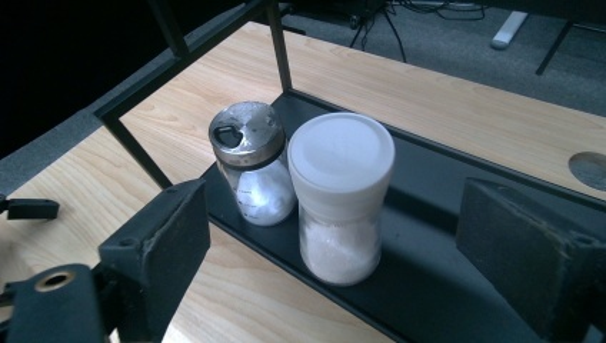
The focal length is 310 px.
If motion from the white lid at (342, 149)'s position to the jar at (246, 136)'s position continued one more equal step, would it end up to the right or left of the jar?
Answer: Left.
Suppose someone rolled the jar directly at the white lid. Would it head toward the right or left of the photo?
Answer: Right.
